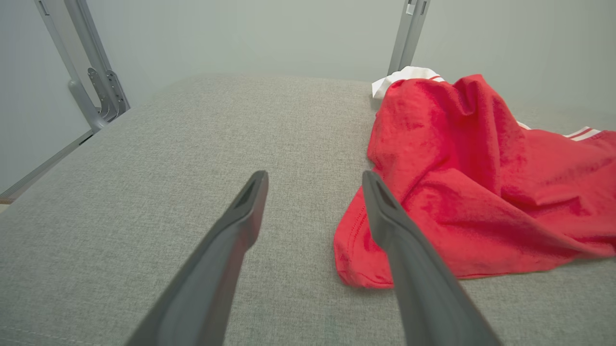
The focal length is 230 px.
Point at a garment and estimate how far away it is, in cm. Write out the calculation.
Location: (503, 186)
Edges: (491, 88), (491, 275)
Size in pixels = 275 - 88 = 187 px
True size ~ 16.4 cm
Depth = focal length * true size / size in pixels = 230 * 16.4 / 187 = 20.2 cm
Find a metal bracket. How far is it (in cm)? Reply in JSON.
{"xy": [108, 109], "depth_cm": 79.9}
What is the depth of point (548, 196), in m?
0.20
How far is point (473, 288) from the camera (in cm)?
17.5
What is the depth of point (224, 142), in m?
0.28
